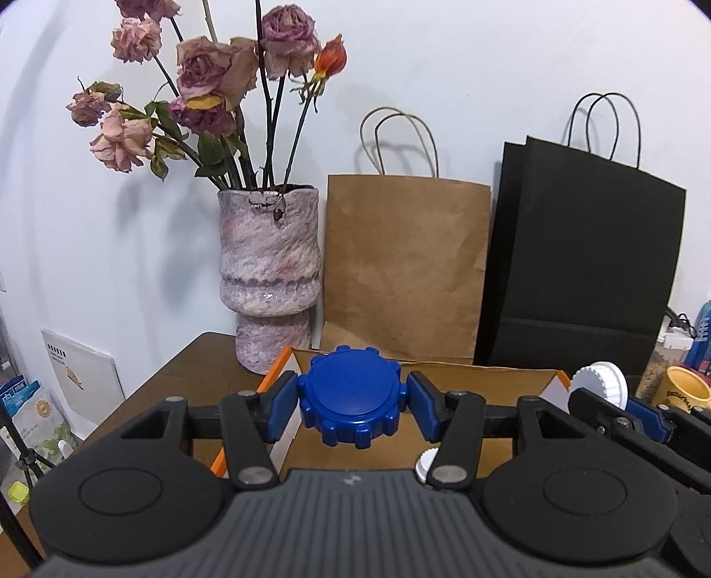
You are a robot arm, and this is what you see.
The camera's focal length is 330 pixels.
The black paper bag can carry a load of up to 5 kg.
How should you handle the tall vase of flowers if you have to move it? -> Grip it gently and keep it upright
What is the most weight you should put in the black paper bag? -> 5 kg
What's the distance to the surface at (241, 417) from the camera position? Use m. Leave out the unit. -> 0.087
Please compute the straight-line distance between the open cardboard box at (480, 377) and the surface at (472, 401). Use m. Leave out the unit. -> 0.281
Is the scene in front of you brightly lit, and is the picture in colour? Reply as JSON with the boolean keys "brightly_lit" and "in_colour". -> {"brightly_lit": true, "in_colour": true}
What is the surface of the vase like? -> Rough and mottled
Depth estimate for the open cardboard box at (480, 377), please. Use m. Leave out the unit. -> 0.353
